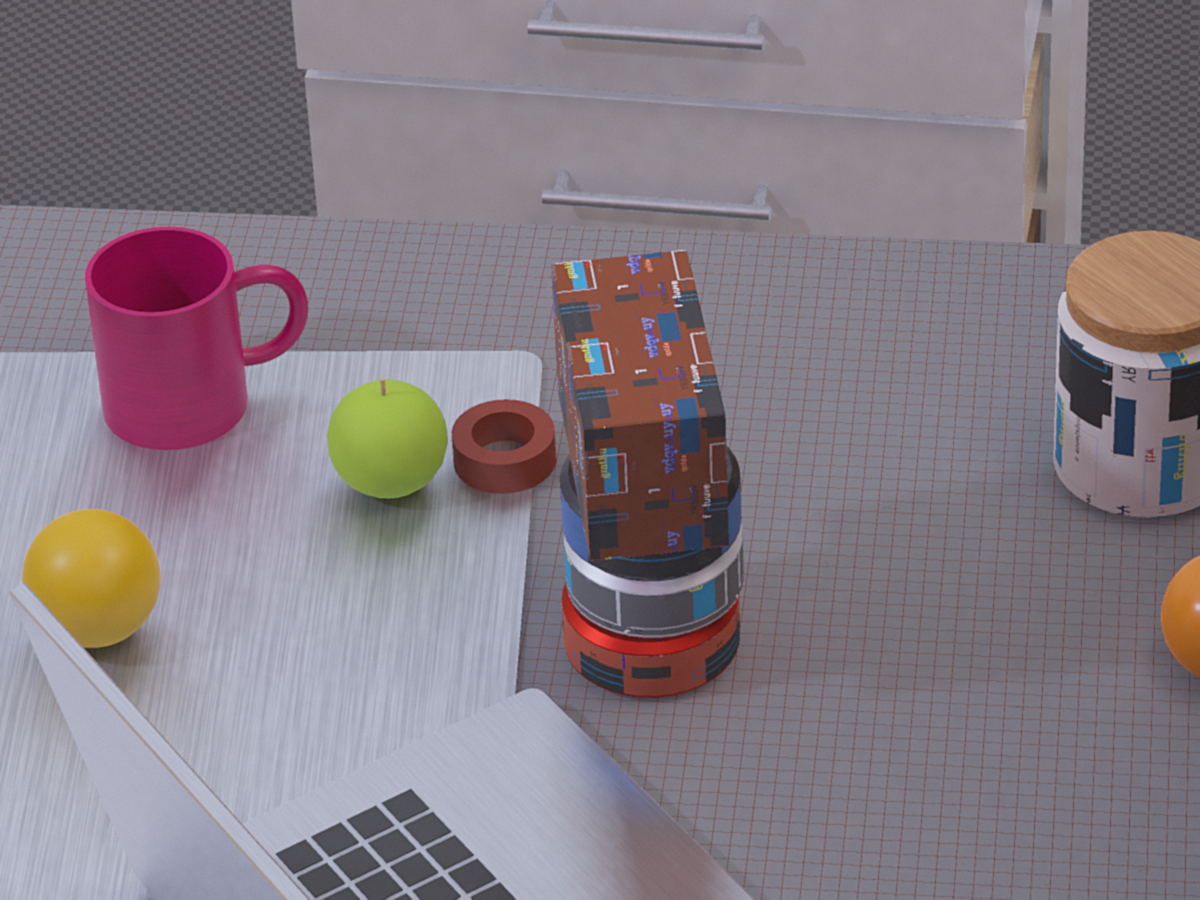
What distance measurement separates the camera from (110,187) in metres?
4.189

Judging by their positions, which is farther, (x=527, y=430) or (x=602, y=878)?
(x=527, y=430)

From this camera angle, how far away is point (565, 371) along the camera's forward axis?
7.184ft

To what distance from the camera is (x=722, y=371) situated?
8.001 feet

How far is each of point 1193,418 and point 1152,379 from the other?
0.117ft

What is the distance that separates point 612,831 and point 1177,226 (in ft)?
6.646

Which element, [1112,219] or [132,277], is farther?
[1112,219]

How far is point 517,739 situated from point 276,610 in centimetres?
16.3

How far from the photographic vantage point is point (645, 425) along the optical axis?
6.945 feet

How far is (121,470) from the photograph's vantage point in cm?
239.0

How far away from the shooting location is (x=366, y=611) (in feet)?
7.541

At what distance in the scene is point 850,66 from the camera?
3.355 metres

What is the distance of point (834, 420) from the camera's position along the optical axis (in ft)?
7.888

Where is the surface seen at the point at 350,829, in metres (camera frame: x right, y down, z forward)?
(-0.114, 0.174, 2.163)

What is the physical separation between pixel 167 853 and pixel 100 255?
17.67 inches

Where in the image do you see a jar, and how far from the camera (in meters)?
(1131, 375), 2.273 meters

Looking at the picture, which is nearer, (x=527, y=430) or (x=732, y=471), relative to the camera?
(x=732, y=471)

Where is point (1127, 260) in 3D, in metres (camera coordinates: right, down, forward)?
(0.257, -0.092, 2.302)
